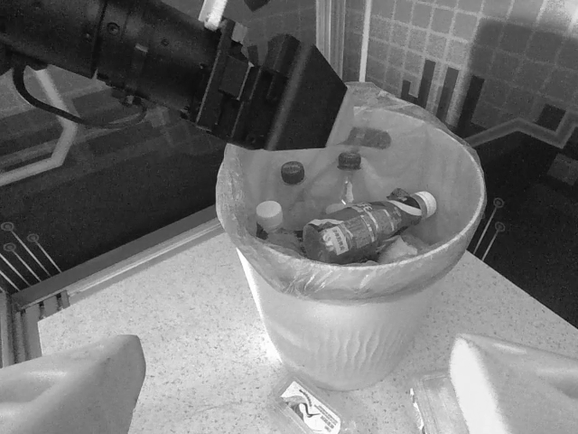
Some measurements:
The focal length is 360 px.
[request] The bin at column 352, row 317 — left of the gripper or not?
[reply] no
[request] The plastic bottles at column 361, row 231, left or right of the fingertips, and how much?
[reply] right by 2.8 inches
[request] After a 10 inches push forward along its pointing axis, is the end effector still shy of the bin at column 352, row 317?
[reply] no
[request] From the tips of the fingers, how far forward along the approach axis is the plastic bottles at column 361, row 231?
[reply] about 10.1 inches
